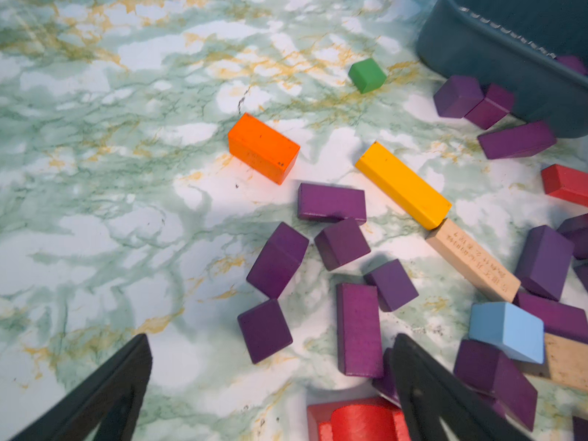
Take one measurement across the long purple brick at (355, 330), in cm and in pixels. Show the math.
Actual size ~ 3.2 cm
Opposite edges: (337, 331), (380, 329)
Apparent size = sqrt((380 - 337)**2 + (331 - 329)**2) = 43 px
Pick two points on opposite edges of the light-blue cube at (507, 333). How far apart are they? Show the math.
Actual size ~ 3.3 cm
Opposite edges: (500, 348), (520, 308)
Apparent size = sqrt((520 - 500)**2 + (348 - 308)**2) = 45 px
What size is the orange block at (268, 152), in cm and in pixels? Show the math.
Actual size ~ 6.2 cm
Opposite edges: (232, 129), (292, 167)
Apparent size = sqrt((292 - 232)**2 + (167 - 129)**2) = 71 px
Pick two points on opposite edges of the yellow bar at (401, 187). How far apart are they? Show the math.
Actual size ~ 3.2 cm
Opposite edges: (392, 199), (415, 173)
Apparent size = sqrt((415 - 392)**2 + (199 - 173)**2) = 35 px
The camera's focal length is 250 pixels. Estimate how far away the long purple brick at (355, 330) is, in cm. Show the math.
Depth = focal length * actual size / apparent size = 250 * 3.2 / 43 = 18.6 cm
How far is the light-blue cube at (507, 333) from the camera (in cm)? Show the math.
Depth = focal length * actual size / apparent size = 250 * 3.3 / 45 = 18.3 cm
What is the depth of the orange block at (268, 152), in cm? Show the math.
Depth = focal length * actual size / apparent size = 250 * 6.2 / 71 = 21.8 cm
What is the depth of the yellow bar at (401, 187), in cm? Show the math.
Depth = focal length * actual size / apparent size = 250 * 3.2 / 35 = 22.9 cm
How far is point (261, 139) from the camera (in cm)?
21.7
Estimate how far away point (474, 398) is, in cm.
6.5
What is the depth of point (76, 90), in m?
0.249
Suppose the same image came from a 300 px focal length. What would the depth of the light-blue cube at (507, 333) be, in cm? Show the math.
Depth = focal length * actual size / apparent size = 300 * 3.3 / 45 = 22.0 cm
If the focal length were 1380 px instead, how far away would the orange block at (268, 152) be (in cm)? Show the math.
Depth = focal length * actual size / apparent size = 1380 * 6.2 / 71 = 120.5 cm
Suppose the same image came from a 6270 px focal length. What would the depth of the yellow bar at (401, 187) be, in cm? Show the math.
Depth = focal length * actual size / apparent size = 6270 * 3.2 / 35 = 573.3 cm
